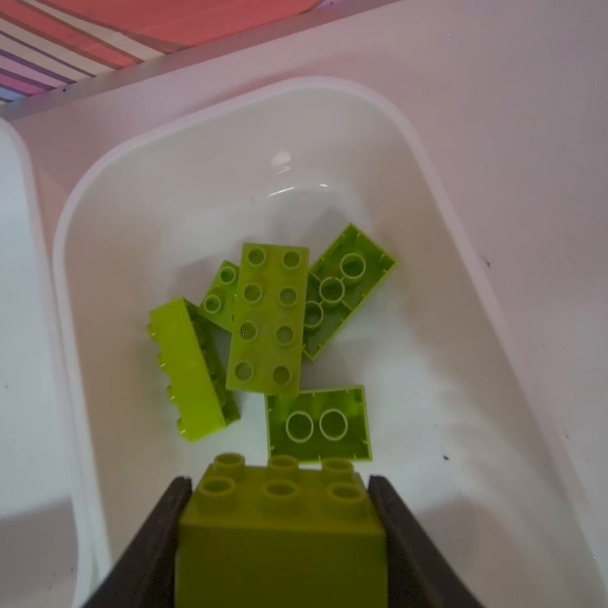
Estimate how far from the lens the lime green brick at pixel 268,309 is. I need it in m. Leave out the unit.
0.15

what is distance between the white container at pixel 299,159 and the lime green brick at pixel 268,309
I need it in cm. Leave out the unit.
9

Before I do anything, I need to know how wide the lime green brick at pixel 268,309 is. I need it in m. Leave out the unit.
0.03

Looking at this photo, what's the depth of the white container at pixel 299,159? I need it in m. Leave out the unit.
0.19

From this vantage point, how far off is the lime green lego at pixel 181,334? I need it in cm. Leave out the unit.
17

